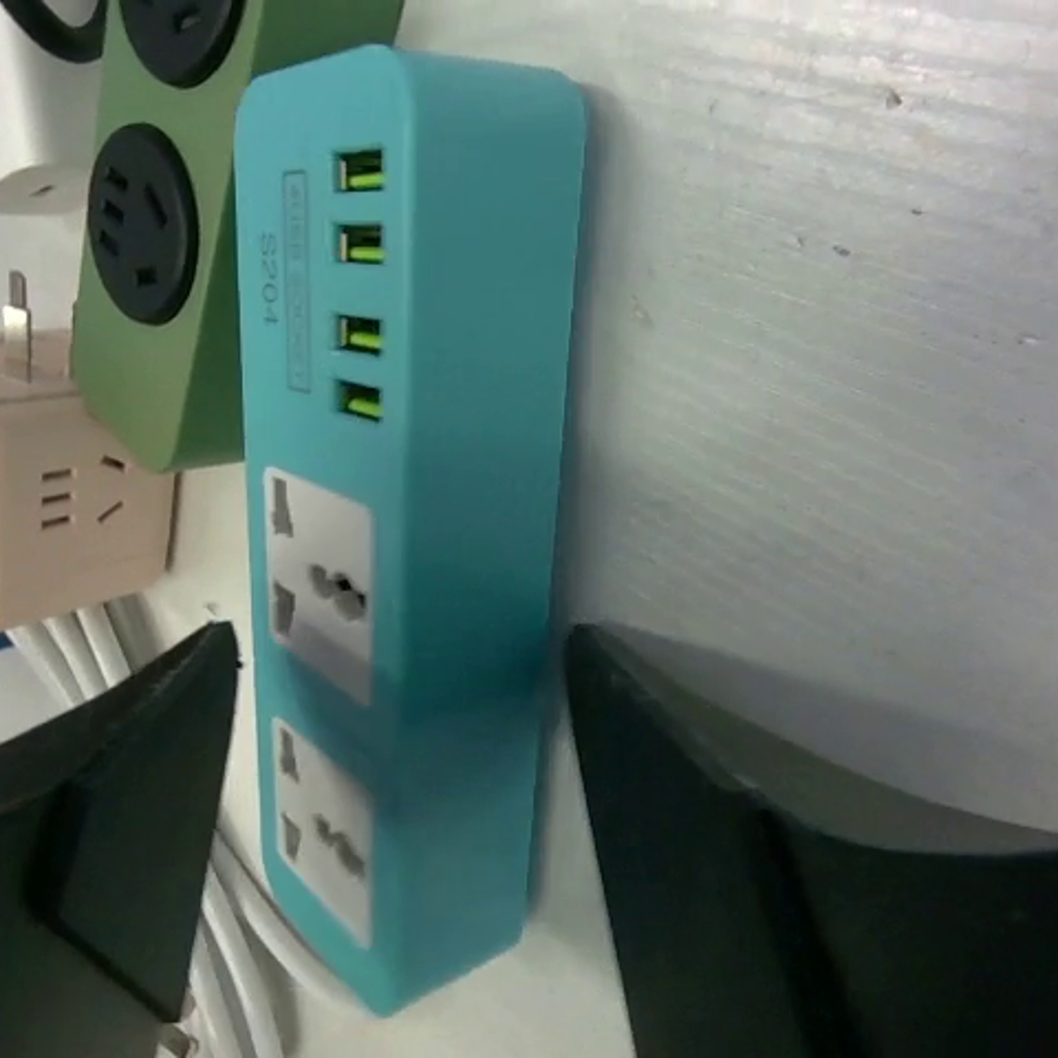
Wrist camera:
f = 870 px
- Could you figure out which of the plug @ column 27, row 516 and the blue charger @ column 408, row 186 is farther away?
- Farther: the plug
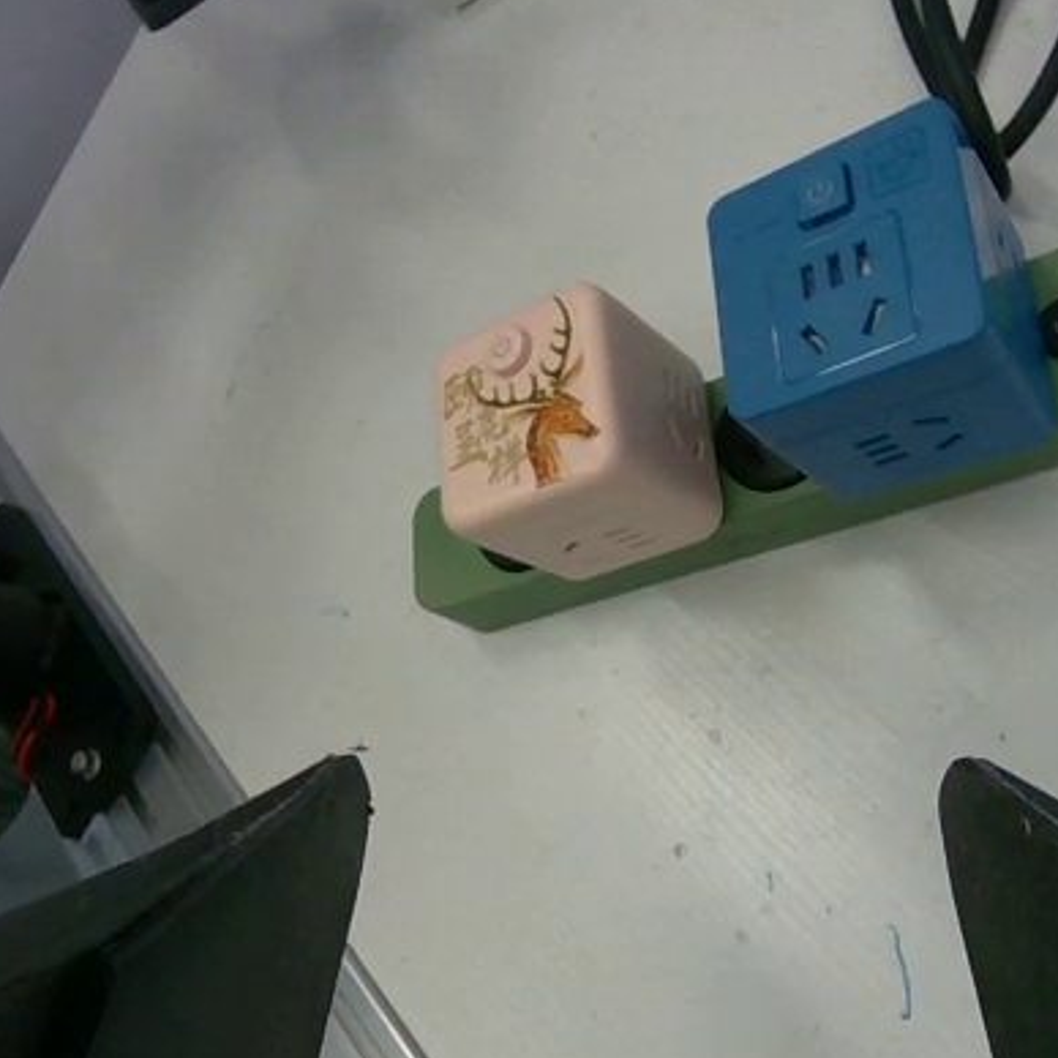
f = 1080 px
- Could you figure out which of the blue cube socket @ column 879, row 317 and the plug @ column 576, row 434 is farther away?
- Farther: the plug
